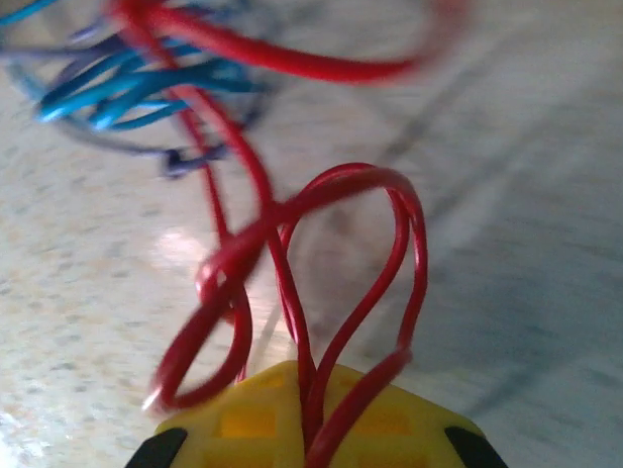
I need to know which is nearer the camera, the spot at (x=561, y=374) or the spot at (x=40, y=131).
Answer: spot at (x=561, y=374)
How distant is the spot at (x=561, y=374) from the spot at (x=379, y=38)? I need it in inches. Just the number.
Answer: 3.1
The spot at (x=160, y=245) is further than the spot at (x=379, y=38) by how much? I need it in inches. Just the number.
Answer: 0.9
